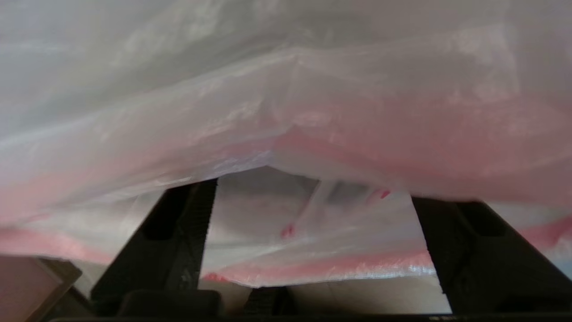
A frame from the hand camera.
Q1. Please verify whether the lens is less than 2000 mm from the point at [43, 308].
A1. yes

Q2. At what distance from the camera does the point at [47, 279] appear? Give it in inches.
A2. 25.8 in

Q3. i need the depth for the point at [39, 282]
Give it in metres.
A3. 0.640 m

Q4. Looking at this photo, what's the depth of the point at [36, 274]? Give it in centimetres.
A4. 63.8 cm

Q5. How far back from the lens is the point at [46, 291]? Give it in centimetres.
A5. 64.6 cm

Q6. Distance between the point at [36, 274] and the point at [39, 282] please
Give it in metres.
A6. 0.020 m

